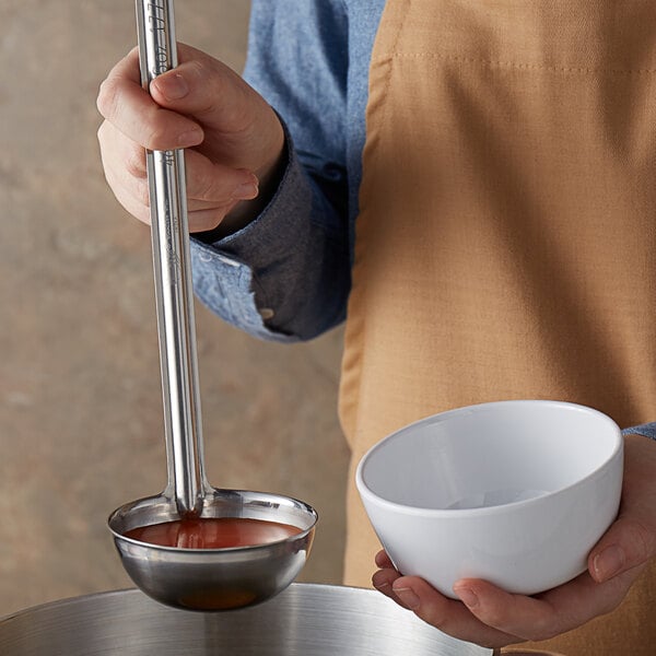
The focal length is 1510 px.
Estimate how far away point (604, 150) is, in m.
0.902
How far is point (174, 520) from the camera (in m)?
0.727
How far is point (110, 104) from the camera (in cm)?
71.3
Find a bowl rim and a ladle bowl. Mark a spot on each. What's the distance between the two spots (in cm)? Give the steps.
Bowl rim: pixel (493, 508), depth ≈ 63.7 cm
Ladle bowl: pixel (215, 564), depth ≈ 68.0 cm
Gap across the image ≈ 12.4 cm
Depth gap = 68.0 − 63.7 = 4.3 cm
Distance = √(gap across the image² + depth gap²) = √(12.4² + 4.3²) = 13.1 cm
